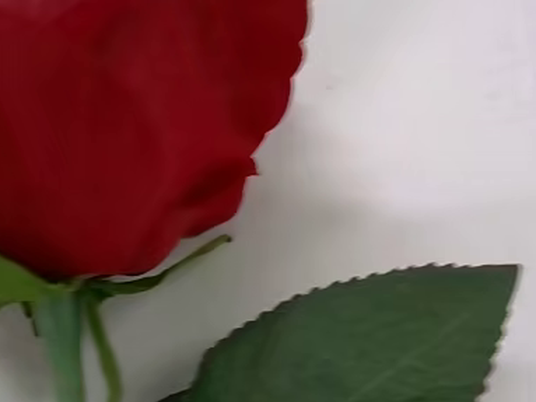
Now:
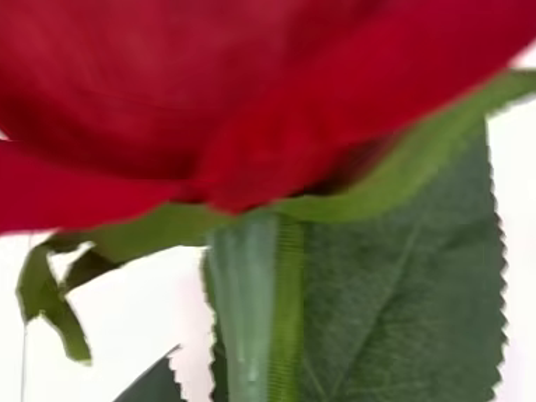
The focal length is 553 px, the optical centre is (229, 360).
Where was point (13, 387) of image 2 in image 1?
out of view
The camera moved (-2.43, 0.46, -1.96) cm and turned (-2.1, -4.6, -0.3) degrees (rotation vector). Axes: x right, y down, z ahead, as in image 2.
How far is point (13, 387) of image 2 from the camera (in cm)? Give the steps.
Same point in image 1: out of view, so can't triangulate
Estimated depth ≈ 17.0 cm
